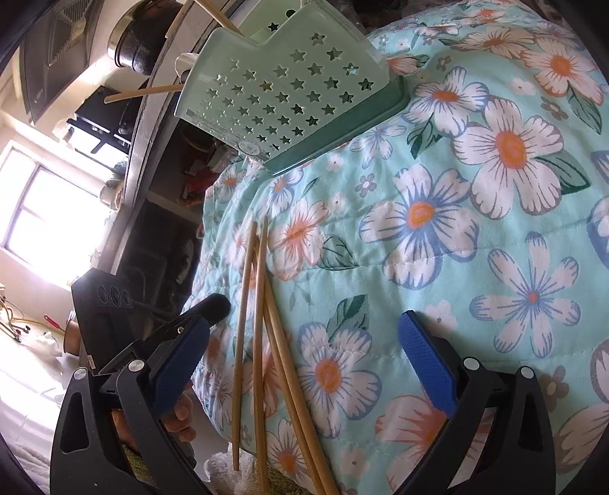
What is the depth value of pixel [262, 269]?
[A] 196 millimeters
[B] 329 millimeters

A

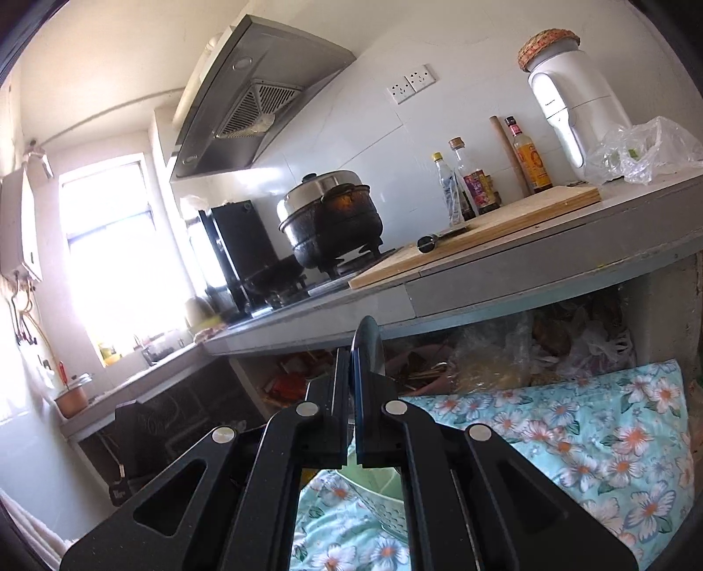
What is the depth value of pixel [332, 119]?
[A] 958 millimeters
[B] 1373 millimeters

A

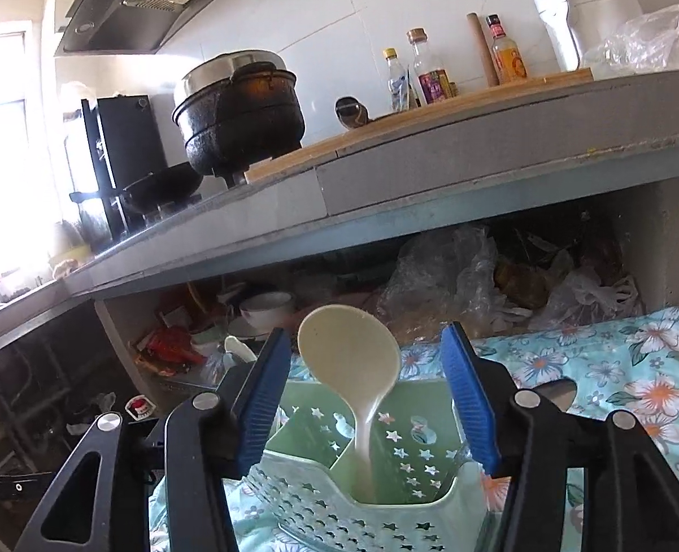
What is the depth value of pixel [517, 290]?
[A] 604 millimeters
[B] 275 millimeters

A

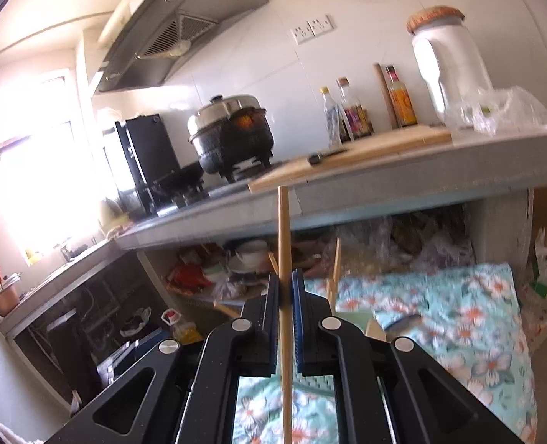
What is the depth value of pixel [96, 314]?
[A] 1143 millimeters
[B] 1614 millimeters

A

